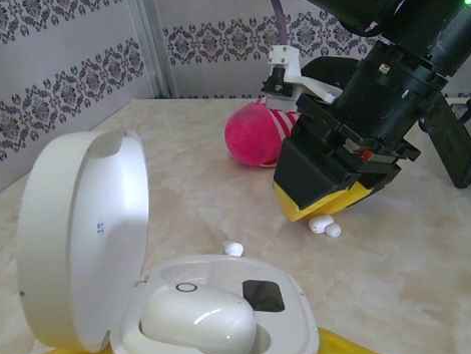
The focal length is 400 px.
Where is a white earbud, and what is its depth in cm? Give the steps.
Location: (211, 320)
Edge pixels: (148, 303), (255, 334)
Size in pixels = √((255 − 148)² + (334 − 303)²) = 111 px
Actual size ≈ 2.0 cm
Depth = focal length × actual size ÷ size in pixels = 400 × 2.0 ÷ 111 = 7.2 cm
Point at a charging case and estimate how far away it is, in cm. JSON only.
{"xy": [84, 290], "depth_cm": 6.8}
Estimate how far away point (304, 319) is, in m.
0.076
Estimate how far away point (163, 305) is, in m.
0.071
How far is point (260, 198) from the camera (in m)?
0.412
